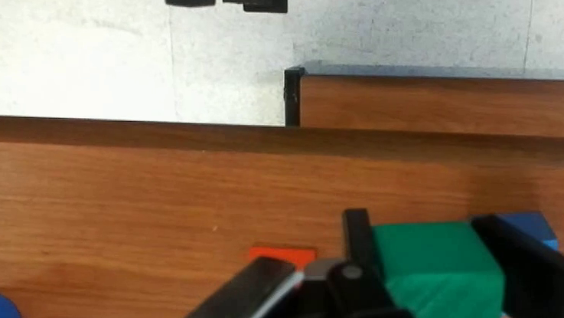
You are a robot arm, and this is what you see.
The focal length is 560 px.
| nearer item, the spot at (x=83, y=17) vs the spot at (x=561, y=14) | the spot at (x=561, y=14) |
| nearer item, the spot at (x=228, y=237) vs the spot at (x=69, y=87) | the spot at (x=228, y=237) |
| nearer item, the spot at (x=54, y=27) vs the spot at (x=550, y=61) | the spot at (x=550, y=61) |
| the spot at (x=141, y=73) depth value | 111.6 cm |
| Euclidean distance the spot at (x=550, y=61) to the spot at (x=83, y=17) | 84.9 cm |
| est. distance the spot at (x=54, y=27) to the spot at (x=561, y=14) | 91.7 cm |
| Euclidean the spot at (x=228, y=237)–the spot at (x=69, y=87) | 99.9 cm |
